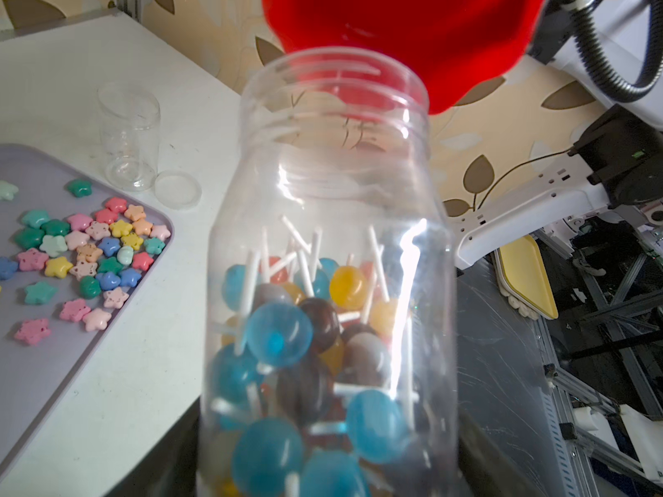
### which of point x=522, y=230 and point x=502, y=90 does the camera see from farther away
point x=502, y=90

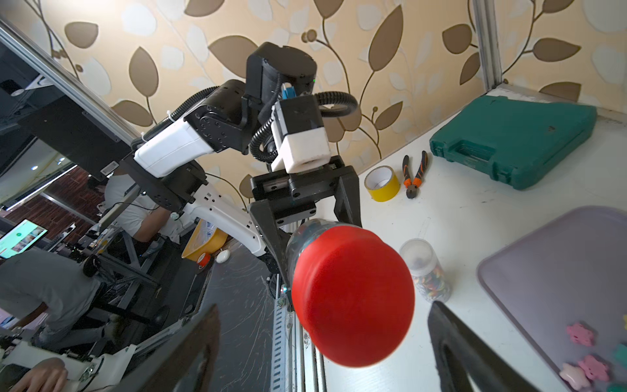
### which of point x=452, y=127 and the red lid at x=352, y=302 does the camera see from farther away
point x=452, y=127

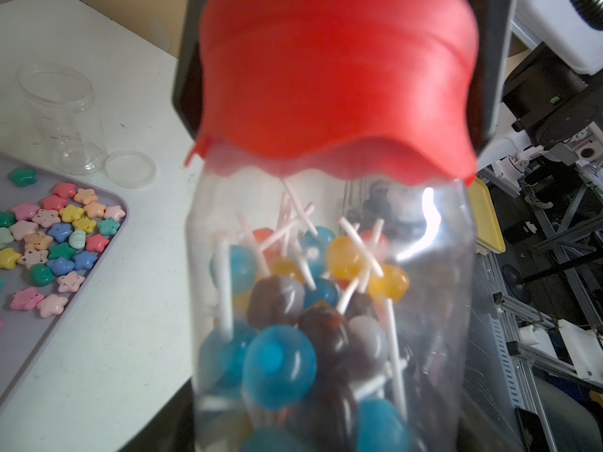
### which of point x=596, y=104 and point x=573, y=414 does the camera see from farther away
point x=573, y=414

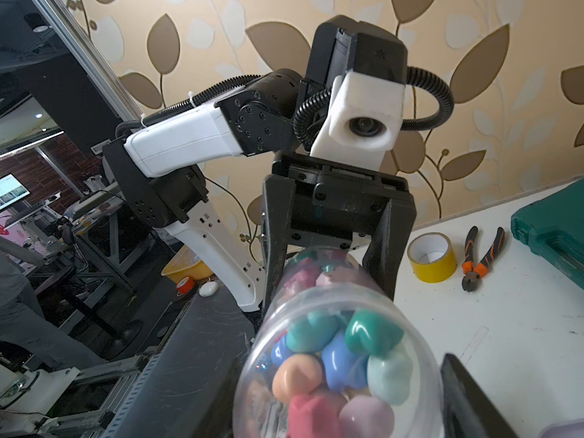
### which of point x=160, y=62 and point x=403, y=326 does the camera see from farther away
point x=160, y=62

